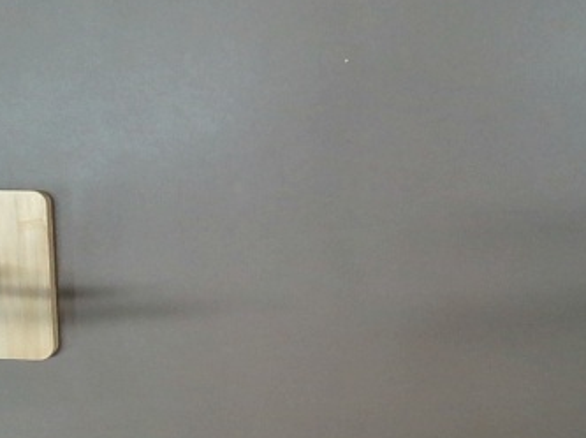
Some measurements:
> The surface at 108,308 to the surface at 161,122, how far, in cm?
approx 18.3 cm
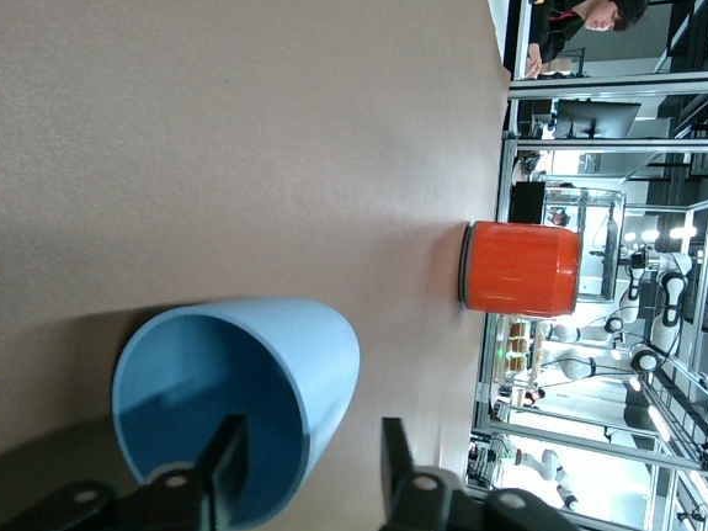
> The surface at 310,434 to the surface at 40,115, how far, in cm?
approx 12.9 cm
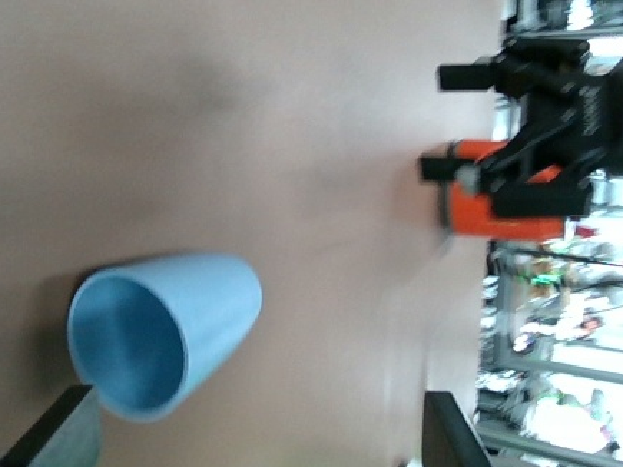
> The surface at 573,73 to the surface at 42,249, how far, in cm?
approx 32.6 cm
